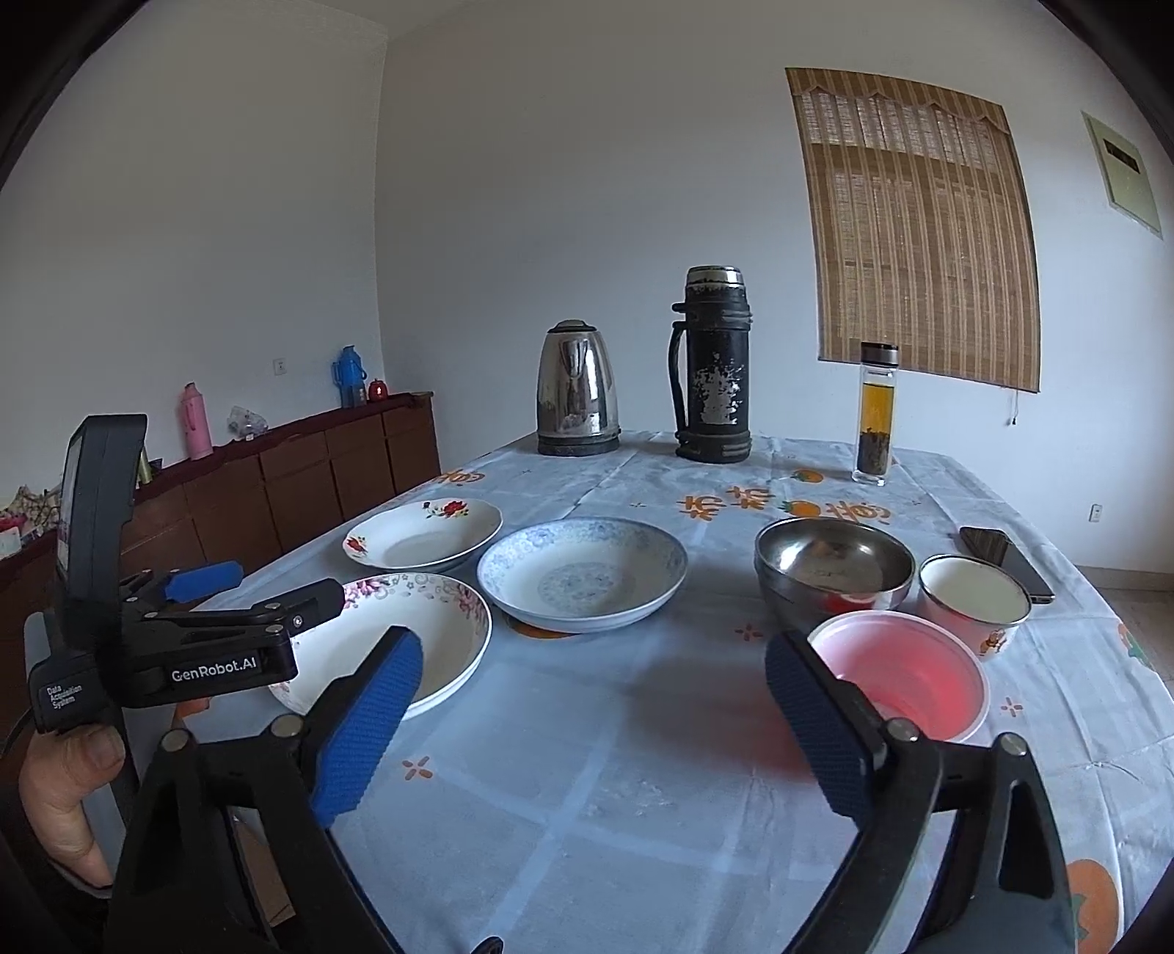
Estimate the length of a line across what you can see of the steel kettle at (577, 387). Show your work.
Physical span ≈ 14.5 cm
Endpoints: (537, 389), (614, 386)
Span in the image = √((614 − 537)² + (389 − 386)²) = 77 px
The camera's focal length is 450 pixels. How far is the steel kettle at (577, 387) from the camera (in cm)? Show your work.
Depth = focal length × physical span / span in the image = 450 × 14.5 / 77 = 84.7 cm
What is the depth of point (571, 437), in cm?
82.3
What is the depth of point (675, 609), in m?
0.354
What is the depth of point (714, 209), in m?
1.632
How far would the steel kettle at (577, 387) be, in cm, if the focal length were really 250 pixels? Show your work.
Depth = focal length × physical span / span in the image = 250 × 14.5 / 77 = 47.1 cm
